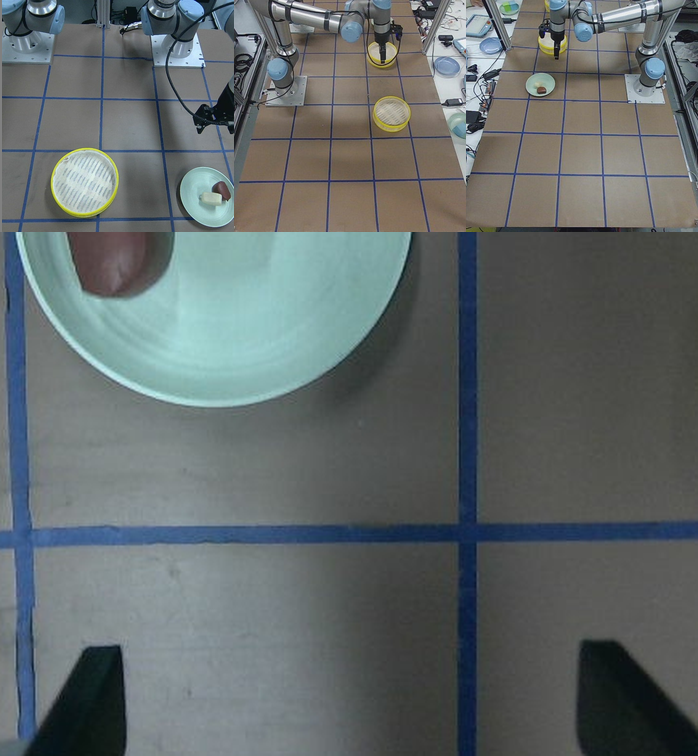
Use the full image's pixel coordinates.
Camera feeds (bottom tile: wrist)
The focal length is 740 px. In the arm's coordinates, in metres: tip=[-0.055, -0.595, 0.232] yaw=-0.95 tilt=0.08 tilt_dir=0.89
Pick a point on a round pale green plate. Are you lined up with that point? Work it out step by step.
Round pale green plate: at (300, 309)
Spot straight below the gripper: (321, 487)
Gap right in the image ~ -0.010 m
Gap up in the image ~ 0.096 m
Image right, in the arm's axes = (cos(yaw), sin(yaw)) = (cos(-0.95), sin(-0.95)) = (0.582, -0.813)
Image up, in the arm's axes = (-sin(yaw), cos(yaw)) = (0.813, 0.582)
Move = gap right * image right + gap up * image up = -0.010 * (0.582, -0.813) + 0.096 * (0.813, 0.582) = (0.072, 0.064) m
New position = tip + move = (-0.055, -0.595) + (0.072, 0.064) = (0.017, -0.531) m
Distance to move = sqrt(0.072**2 + 0.064**2) = 0.096 m
Lined up (within 0.02 m)? 0.096 >= 0.02, so no
